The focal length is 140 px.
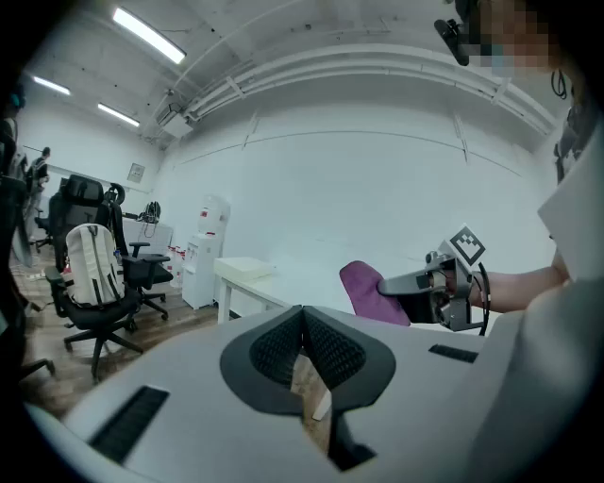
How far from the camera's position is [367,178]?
42.98 inches

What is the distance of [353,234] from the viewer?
1095 millimetres

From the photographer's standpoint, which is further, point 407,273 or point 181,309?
point 181,309

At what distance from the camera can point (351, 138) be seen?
1.17m

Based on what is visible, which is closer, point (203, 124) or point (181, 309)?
point (181, 309)

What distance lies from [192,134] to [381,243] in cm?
477.1

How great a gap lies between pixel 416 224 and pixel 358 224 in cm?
46.0

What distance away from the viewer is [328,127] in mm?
1276

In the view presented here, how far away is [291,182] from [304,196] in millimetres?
226

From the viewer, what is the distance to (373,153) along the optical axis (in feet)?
3.56

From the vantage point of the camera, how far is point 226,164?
5.973 feet

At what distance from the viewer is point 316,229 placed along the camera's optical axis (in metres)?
1.21

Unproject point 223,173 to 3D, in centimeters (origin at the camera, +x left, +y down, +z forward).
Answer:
(115.0, -94.6, 181.5)

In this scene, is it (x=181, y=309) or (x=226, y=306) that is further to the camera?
(x=181, y=309)

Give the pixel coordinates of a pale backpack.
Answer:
[92, 264]

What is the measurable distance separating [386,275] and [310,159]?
1244 millimetres

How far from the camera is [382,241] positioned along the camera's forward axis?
3.295 feet

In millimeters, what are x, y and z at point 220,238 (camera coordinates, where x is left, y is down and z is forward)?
(1015, 3, 1625)
